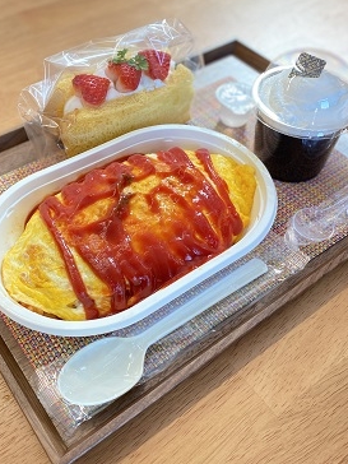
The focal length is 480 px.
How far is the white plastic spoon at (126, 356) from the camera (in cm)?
30.7
